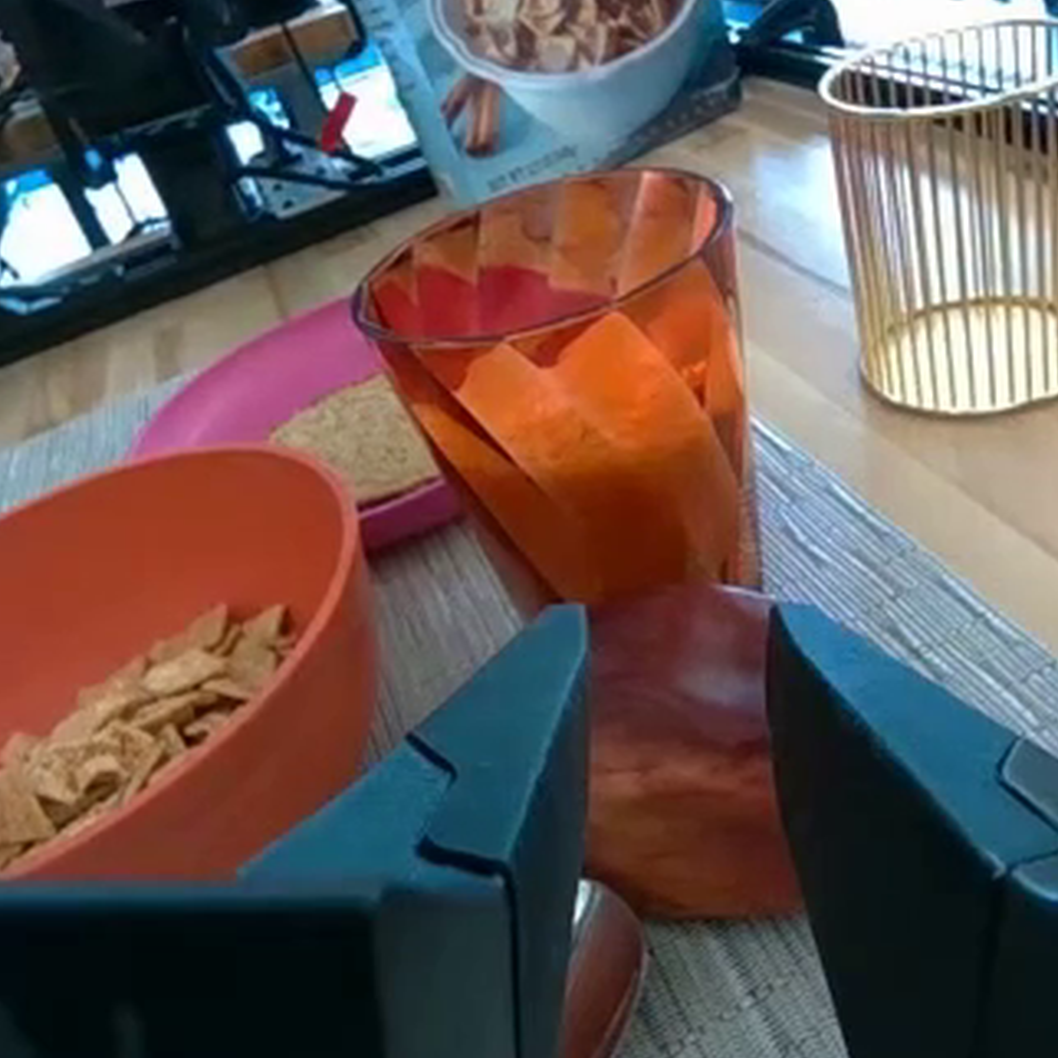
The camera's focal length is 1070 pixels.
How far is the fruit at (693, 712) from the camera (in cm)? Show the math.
True size ≈ 6.4 cm
Edges: (693, 586), (693, 918)
Size in pixels = 918 − 586 = 332 px
Depth = focal length × true size / size in pixels = 1070 × 6.4 / 332 = 20.6 cm
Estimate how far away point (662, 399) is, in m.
0.226
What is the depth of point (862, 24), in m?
0.709
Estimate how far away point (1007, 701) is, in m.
0.249
